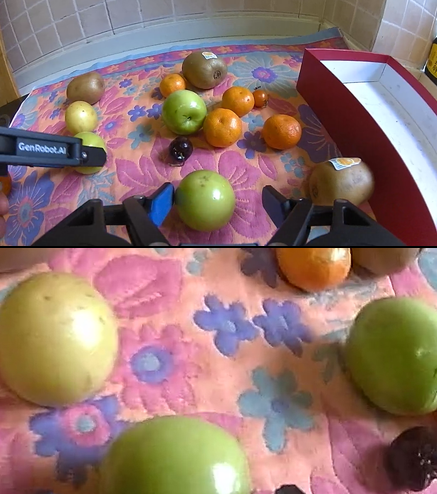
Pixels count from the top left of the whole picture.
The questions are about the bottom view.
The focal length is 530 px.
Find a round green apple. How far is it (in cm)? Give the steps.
Location: (174, 487)
Endpoints: (98, 489), (251, 489)
Size in the image = 251 - 98 = 153 px
Actual size: about 4.7 cm
Distance from the camera = focal length * actual size / size in the image = 530 * 4.7 / 153 = 16.3 cm
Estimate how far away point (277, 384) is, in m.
0.224
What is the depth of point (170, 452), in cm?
15.3
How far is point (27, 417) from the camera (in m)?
0.192
